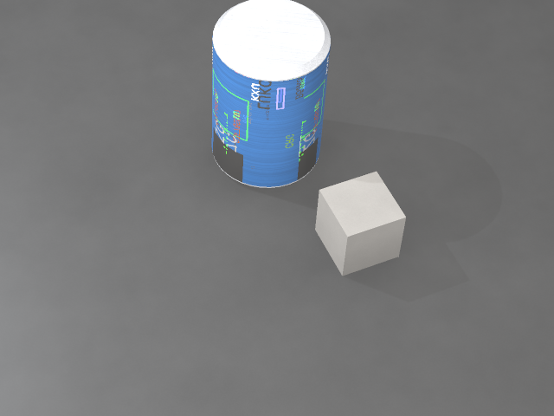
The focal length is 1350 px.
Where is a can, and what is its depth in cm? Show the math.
Location: (268, 91)
Edges: (212, 94), (325, 94)
Apparent size = 325 - 212 = 113 px
Actual size ≈ 7.2 cm
Distance = focal length × actual size / apparent size = 1350 × 7.2 / 113 = 86.0 cm
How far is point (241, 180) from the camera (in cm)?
89.9
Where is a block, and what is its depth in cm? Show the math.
Location: (359, 223)
Edges: (346, 181), (374, 264)
Apparent size = √((374 - 346)² + (264 - 181)²) = 88 px
Actual size ≈ 5.7 cm
Distance = focal length × actual size / apparent size = 1350 × 5.7 / 88 = 87.4 cm
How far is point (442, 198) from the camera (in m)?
0.905
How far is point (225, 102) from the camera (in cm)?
85.3
